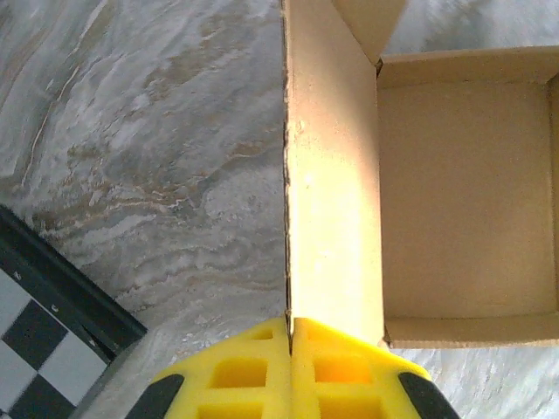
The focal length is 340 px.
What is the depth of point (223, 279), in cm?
29.1
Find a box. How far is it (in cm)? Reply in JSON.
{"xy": [422, 169], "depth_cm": 27.2}
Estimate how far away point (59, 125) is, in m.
0.31
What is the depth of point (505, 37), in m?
0.28
